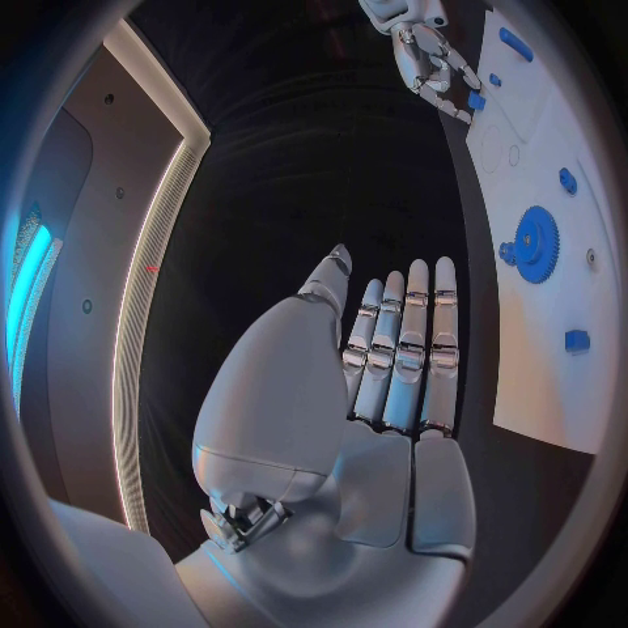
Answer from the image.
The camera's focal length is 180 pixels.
- more remote of the surface at (325, 139) and the surface at (195, 183): the surface at (195, 183)
- depth at the surface at (389, 144): 65.1 cm
- the surface at (275, 156) z-depth: 82.2 cm
- true distance the surface at (216, 158) to the surface at (406, 246): 137.9 cm
